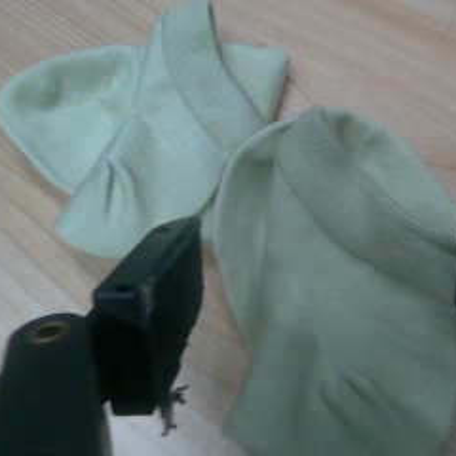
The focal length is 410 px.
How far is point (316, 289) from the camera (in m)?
0.10
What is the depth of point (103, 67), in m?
0.16
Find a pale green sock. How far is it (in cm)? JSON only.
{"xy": [126, 118], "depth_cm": 14.6}
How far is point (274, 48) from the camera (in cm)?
16.8
